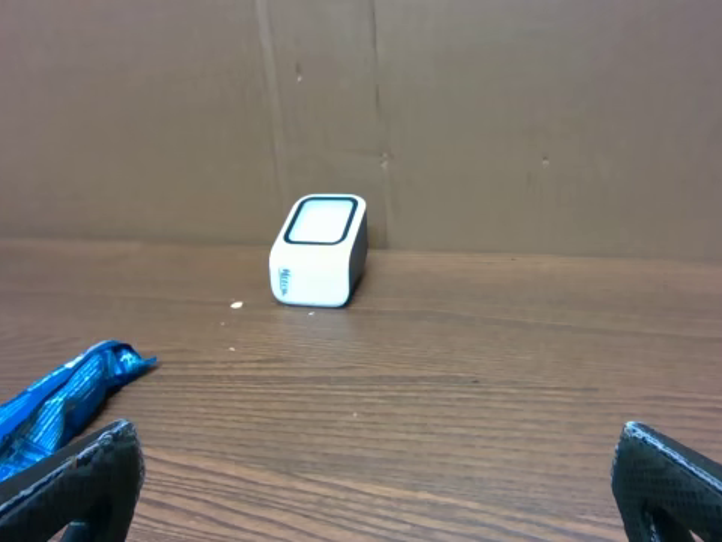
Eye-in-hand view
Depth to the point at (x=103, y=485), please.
84 mm
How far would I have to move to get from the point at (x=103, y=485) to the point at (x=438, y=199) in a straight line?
577 mm
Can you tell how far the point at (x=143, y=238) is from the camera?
788 mm
